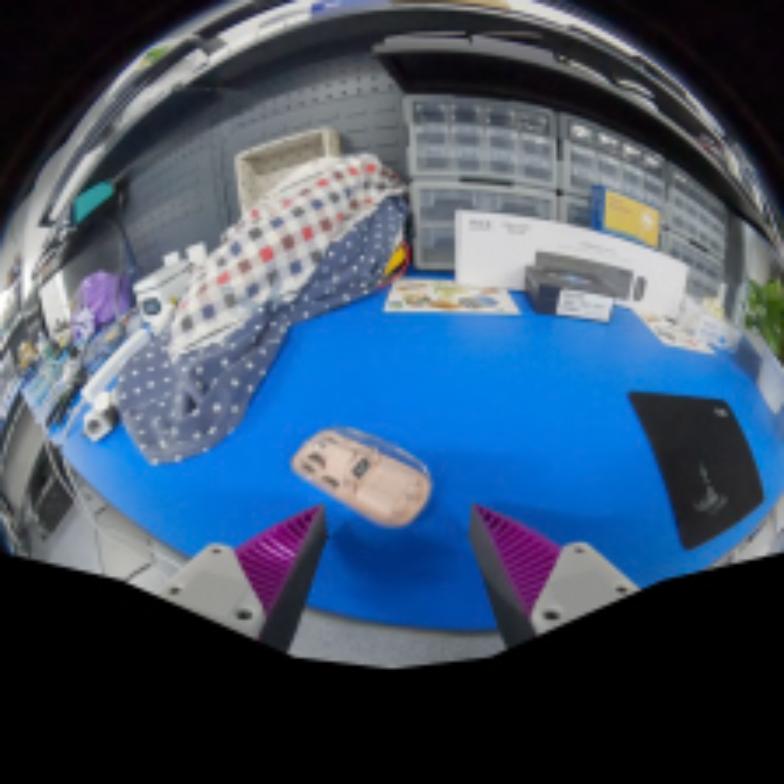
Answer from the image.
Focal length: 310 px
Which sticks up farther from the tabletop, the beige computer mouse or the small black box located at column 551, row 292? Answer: the small black box
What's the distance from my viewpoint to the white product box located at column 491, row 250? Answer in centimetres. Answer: 47cm
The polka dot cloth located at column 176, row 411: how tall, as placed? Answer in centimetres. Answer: 13cm
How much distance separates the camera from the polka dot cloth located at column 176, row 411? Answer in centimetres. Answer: 29cm
